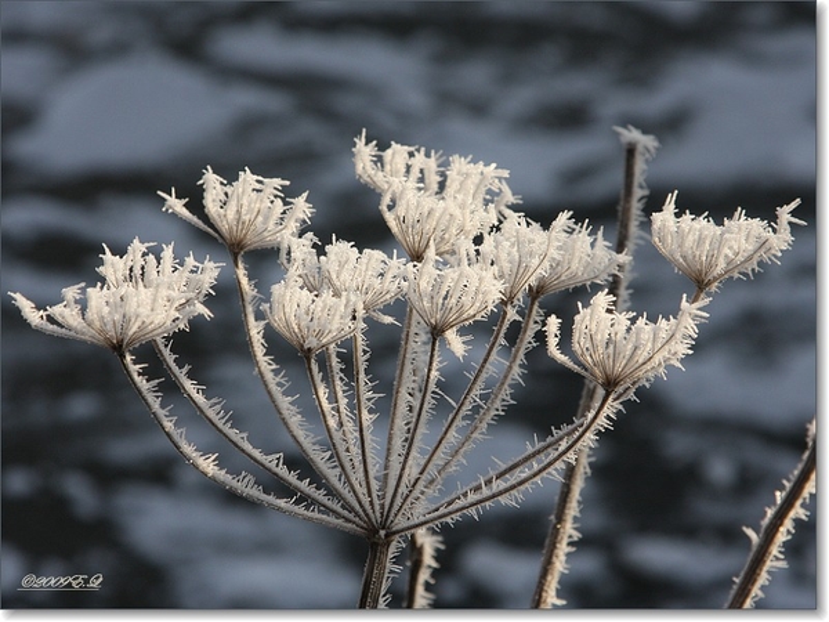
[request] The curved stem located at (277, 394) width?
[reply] About 2 millimetres.
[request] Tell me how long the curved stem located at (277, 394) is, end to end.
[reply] My estimate is 45 millimetres.
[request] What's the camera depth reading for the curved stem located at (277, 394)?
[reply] That's 241 millimetres.
